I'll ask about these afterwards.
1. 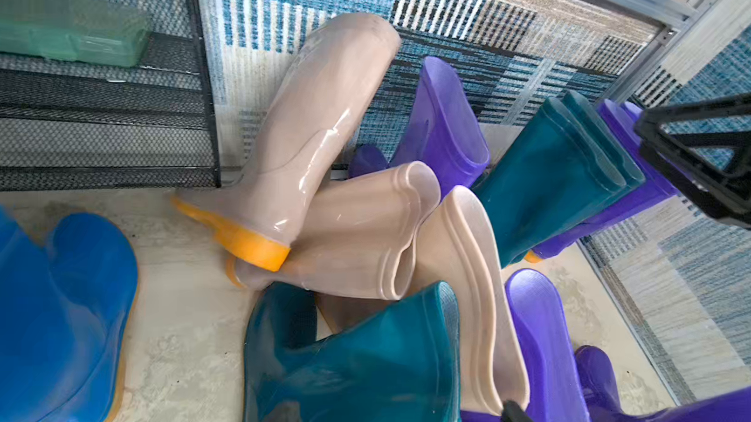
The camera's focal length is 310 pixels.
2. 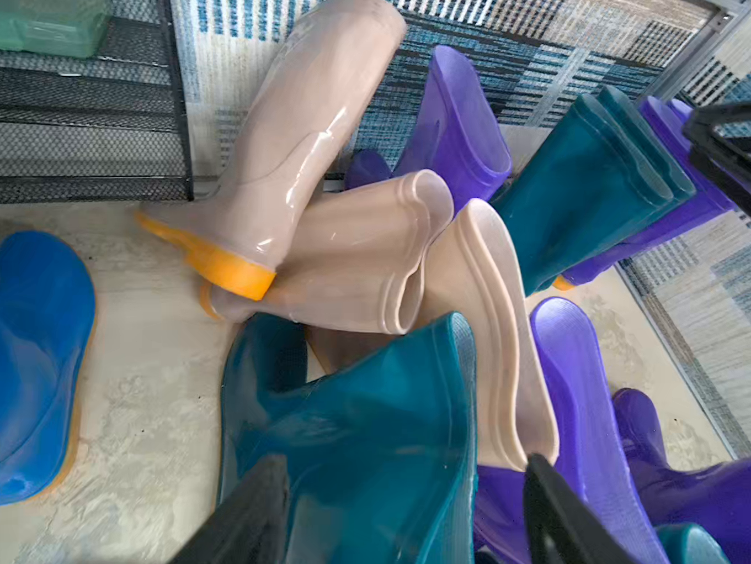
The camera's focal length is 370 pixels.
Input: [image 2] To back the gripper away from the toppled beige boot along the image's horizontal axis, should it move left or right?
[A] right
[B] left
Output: [A] right
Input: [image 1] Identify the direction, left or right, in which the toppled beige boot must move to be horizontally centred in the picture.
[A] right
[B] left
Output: [A] right
